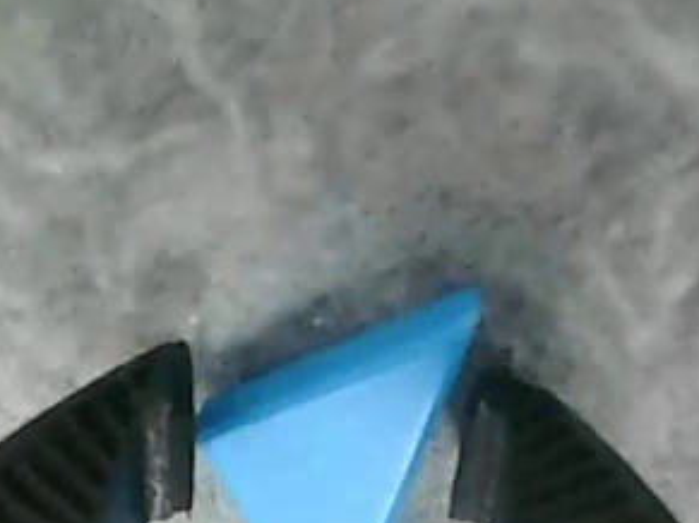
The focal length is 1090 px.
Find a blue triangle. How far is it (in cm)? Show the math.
Pixel: (337, 464)
Edges: (221, 393), (411, 474)
Apparent size = sqrt((411 - 221)**2 + (474 - 393)**2) = 207 px
Actual size ~ 2.2 cm
Distance = focal length * actual size / apparent size = 1090 * 2.2 / 207 = 11.6 cm
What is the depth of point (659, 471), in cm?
12.0
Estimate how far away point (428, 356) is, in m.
0.109
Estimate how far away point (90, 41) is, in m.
0.111
